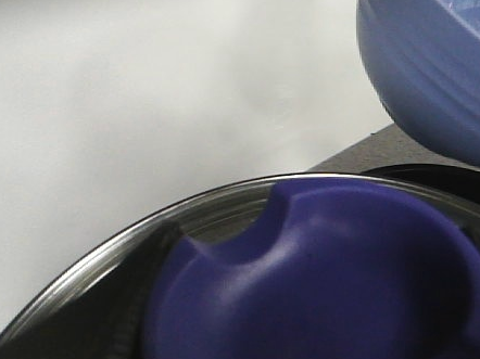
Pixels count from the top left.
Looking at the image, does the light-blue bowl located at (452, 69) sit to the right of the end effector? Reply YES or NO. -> YES.
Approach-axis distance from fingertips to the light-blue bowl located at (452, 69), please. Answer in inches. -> 4.4 in.
